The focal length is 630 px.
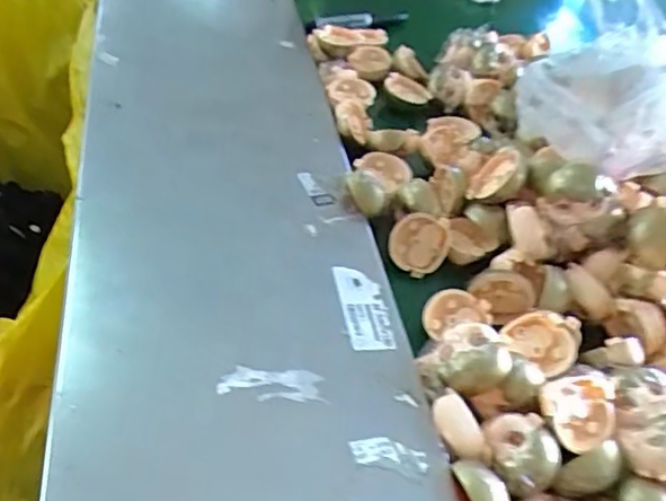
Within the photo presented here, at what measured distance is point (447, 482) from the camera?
15.04 inches

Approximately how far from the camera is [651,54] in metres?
0.574

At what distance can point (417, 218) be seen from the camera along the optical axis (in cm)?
53.3

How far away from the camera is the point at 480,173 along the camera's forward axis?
1.885 feet

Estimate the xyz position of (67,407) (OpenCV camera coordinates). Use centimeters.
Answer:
(-16.1, 9.5, 36.2)

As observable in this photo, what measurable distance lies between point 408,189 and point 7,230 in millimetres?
573

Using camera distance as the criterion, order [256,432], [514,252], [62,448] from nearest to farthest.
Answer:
[62,448]
[256,432]
[514,252]

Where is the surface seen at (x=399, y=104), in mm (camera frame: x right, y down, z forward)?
(67, -150, 680)

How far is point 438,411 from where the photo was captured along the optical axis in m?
0.412

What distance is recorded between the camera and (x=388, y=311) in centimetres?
47.3

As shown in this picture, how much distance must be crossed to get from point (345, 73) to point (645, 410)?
0.451 m

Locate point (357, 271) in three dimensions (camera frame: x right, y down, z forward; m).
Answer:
(0.018, 0.017, 0.496)

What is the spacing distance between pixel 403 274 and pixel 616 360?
16.3 centimetres

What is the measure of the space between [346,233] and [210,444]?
22.6 centimetres

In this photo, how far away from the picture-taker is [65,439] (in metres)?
0.349

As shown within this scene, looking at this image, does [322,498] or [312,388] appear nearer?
[322,498]

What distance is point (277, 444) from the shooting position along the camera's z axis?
377 mm

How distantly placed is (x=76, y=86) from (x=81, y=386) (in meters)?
0.509

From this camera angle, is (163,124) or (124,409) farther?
(163,124)

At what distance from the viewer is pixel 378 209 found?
21.87 inches

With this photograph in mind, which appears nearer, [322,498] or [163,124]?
[322,498]

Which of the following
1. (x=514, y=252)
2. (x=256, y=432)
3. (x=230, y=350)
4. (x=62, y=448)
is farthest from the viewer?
(x=514, y=252)

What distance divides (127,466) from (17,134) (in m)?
0.736
